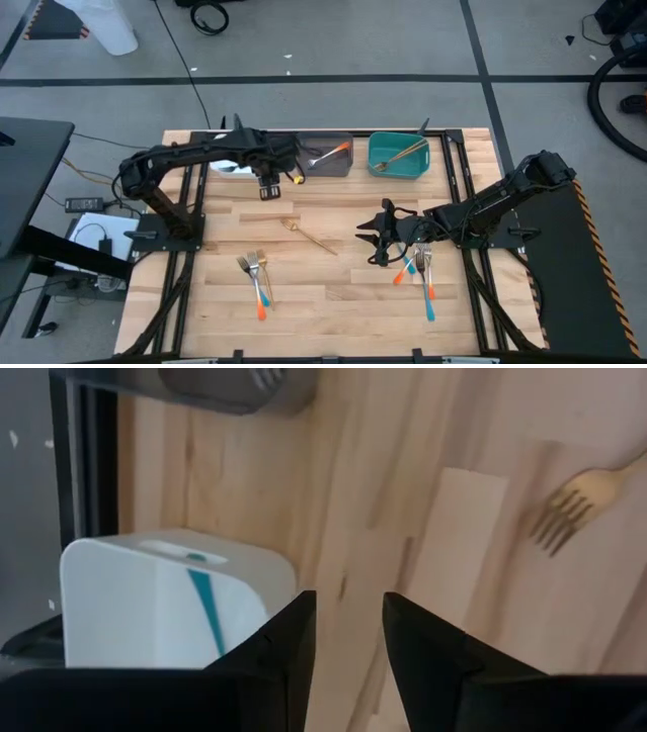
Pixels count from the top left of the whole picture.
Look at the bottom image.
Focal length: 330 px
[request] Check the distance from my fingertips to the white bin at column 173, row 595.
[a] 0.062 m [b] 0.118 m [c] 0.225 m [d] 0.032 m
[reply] c
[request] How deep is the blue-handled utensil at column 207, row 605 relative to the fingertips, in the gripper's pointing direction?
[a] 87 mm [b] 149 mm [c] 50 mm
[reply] b
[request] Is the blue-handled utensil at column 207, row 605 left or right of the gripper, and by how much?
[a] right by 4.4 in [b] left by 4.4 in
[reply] b
